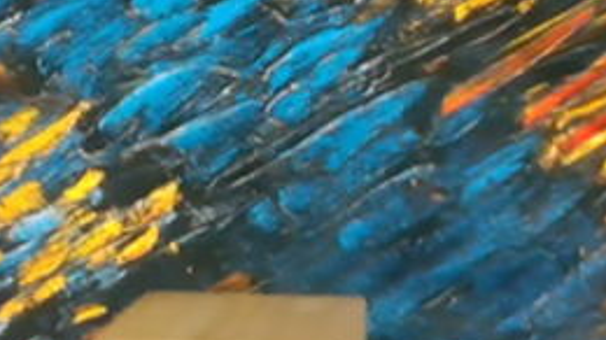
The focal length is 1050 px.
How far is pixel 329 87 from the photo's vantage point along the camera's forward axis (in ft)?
0.90

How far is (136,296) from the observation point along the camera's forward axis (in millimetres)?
282

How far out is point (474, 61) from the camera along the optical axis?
0.27 metres

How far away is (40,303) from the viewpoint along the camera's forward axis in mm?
284

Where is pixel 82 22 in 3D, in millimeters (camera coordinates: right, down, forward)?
(-59, -39, 276)

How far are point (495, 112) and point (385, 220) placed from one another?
4.0 centimetres

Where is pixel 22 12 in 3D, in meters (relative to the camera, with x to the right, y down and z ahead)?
(-0.075, -0.042, 0.278)

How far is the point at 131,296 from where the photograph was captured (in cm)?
28.3

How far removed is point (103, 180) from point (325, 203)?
0.196 feet

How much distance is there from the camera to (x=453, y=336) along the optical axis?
27.8cm

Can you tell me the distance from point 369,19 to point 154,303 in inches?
3.58

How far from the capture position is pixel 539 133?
0.27 metres

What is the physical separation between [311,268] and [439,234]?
3.5 centimetres

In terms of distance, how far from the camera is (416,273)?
0.907ft

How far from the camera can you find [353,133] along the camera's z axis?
0.902ft

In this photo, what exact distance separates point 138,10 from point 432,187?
0.296ft

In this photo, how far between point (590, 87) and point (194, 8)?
0.343ft

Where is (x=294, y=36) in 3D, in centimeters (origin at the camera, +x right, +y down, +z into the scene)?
(-0.2, -3.5, 27.4)
